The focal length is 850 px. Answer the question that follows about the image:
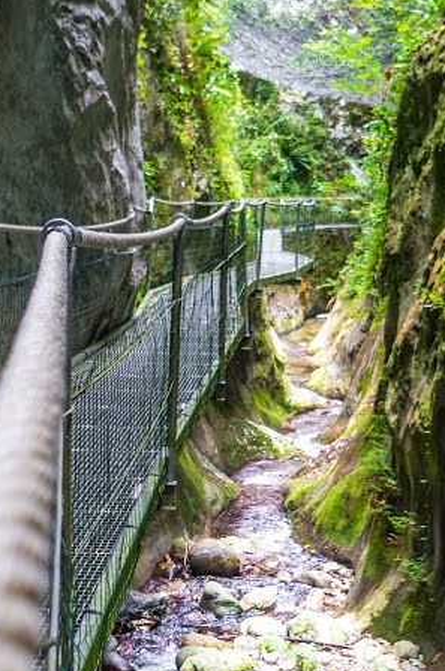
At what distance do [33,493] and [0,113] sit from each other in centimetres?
474

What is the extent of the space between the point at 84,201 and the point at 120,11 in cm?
147

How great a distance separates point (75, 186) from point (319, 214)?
12.0 metres

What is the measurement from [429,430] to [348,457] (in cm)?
240

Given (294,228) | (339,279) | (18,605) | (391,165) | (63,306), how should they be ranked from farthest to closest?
1. (339,279)
2. (294,228)
3. (391,165)
4. (63,306)
5. (18,605)

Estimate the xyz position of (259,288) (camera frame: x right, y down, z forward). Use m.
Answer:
(0.48, -0.56, 10.77)

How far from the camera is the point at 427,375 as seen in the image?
492cm

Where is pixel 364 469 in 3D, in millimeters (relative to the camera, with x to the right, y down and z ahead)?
(1114, 1053, 6520)

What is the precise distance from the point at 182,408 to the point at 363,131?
1668 centimetres

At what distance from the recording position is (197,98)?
1088 centimetres

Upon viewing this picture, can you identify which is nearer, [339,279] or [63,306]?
[63,306]

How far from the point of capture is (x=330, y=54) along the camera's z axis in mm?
10876

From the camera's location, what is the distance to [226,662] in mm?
4860

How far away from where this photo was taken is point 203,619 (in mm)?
5705

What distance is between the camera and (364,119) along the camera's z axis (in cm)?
2046

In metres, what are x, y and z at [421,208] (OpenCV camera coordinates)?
(1.41, -0.87, 6.12)

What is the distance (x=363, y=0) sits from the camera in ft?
29.4

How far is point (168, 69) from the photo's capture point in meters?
9.81

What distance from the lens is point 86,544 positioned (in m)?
3.16

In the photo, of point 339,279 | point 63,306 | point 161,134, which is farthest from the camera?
point 339,279

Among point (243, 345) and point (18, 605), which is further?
point (243, 345)

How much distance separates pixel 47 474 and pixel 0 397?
0.16 m

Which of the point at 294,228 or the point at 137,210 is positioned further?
the point at 294,228
